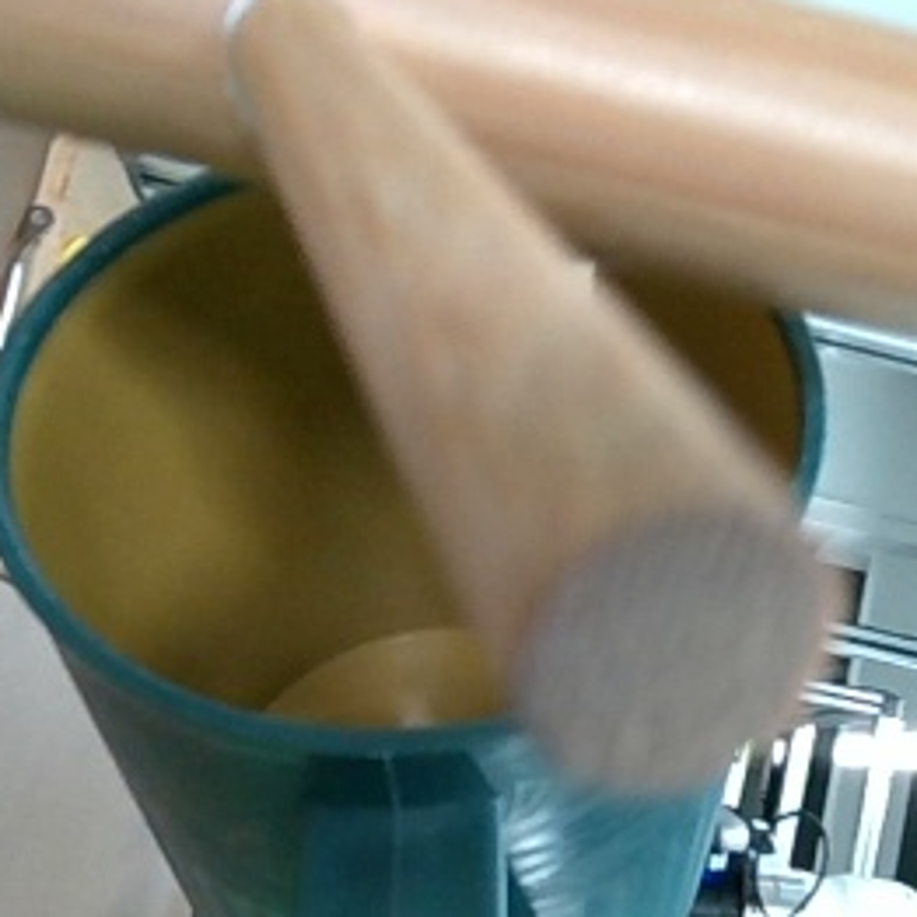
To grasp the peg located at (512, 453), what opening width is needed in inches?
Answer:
About 0.6 in
